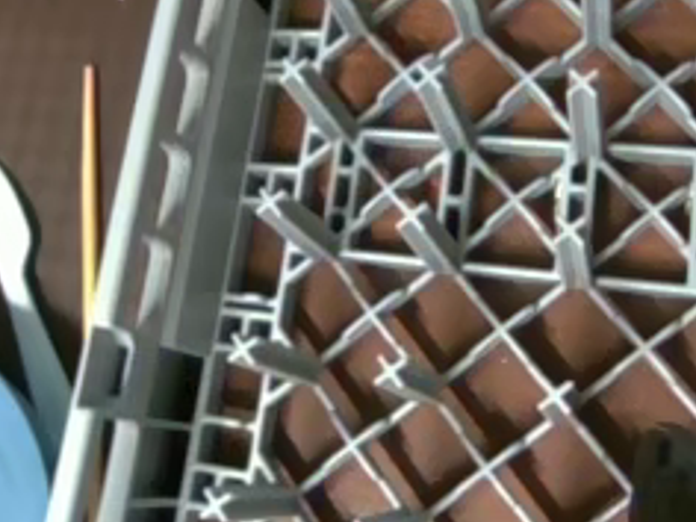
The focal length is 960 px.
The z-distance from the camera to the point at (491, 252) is 41 cm.
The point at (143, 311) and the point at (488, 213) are 15 cm apart.
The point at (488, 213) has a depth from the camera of 41 cm.
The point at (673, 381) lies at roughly 38 cm from the camera.
